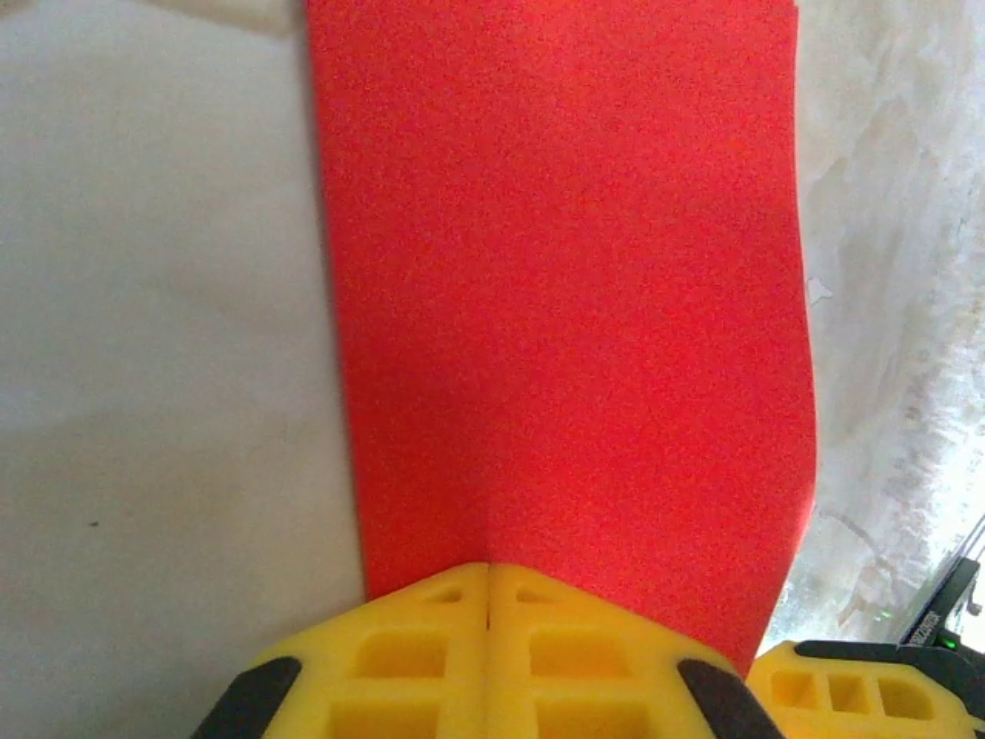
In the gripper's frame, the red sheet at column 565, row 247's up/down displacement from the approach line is 5 cm up.
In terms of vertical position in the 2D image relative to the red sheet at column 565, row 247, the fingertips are further down.
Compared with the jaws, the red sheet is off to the right.
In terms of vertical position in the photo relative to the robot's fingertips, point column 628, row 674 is further down.
